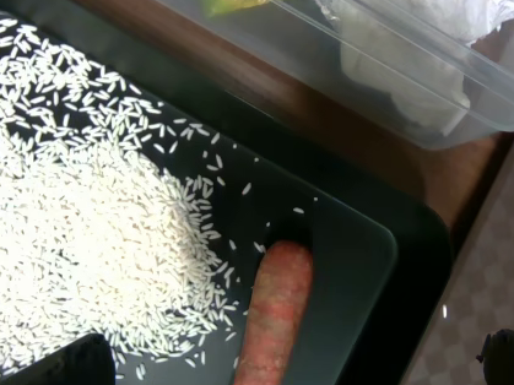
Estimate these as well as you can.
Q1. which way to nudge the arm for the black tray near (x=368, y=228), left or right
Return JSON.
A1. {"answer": "right"}

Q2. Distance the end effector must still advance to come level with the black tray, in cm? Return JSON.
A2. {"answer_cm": 12.6}

